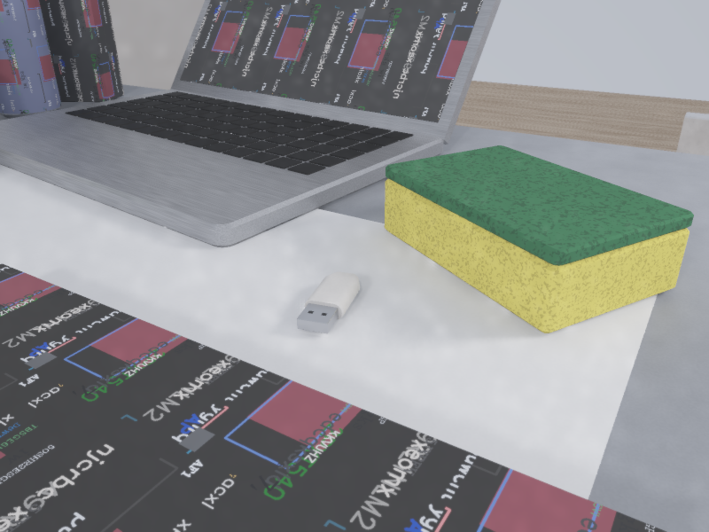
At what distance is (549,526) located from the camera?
0.13m

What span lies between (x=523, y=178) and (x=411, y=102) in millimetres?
190

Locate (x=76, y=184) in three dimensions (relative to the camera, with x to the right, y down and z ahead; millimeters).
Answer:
(-160, -47, 352)

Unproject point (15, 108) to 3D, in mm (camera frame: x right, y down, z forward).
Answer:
(-295, -137, 532)

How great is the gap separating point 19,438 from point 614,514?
0.473 feet

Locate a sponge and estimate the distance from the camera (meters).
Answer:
(536, 232), 0.221 meters

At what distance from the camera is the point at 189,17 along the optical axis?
10.984 feet

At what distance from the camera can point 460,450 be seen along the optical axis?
5.96 inches

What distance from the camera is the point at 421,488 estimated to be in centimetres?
14.0

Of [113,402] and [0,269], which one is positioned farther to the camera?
[0,269]

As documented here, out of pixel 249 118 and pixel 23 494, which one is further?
pixel 249 118

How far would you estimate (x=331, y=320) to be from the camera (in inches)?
8.76

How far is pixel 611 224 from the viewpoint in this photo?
227 millimetres

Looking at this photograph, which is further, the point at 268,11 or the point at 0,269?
the point at 268,11

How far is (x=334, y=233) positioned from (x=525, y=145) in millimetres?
215

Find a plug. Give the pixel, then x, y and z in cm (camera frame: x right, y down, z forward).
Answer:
(329, 302), at (-0.9, 1.4, 23.0)

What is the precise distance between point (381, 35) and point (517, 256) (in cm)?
30.6

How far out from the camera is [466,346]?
0.22 m

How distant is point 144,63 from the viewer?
10.402ft
